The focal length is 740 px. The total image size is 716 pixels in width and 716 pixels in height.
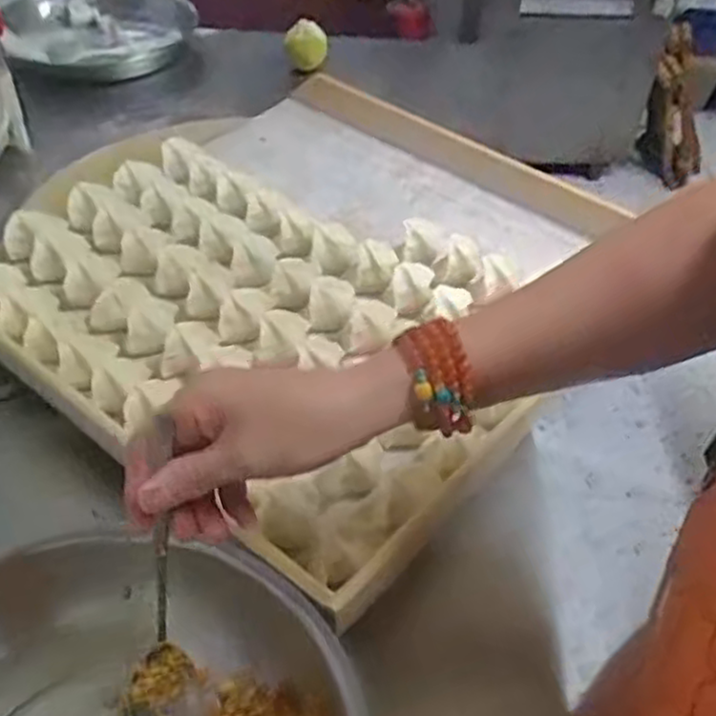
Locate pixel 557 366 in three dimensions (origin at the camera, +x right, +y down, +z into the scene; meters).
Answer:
(0.097, 0.004, 0.364)

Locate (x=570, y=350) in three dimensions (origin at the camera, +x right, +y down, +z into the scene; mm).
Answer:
(102, -3, 360)

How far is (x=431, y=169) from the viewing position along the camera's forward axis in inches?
31.89

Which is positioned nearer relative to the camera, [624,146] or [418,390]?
[418,390]

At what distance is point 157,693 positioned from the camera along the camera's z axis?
1.333ft

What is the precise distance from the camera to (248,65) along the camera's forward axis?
109.5cm

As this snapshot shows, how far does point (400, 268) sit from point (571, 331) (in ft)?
1.000

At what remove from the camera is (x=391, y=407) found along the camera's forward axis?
0.355m

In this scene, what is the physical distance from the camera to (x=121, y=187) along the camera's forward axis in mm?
738

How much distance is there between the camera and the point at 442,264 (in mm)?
696

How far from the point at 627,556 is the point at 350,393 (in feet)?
4.255

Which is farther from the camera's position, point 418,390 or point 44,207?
point 44,207

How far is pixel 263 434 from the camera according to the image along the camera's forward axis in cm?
35.0

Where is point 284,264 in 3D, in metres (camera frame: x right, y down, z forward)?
(-0.064, -0.080, 0.648)

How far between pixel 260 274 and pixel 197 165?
6.48 inches

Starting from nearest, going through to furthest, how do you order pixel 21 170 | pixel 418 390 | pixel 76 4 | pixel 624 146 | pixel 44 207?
pixel 418 390
pixel 44 207
pixel 21 170
pixel 76 4
pixel 624 146

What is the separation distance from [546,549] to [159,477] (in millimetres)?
1272

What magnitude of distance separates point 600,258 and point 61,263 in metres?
0.472

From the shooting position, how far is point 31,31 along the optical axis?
1095 millimetres

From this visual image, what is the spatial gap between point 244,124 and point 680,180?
212.4 centimetres

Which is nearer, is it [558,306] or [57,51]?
[558,306]

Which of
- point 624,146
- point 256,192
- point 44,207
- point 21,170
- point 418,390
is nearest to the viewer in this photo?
point 418,390

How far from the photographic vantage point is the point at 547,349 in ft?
1.181
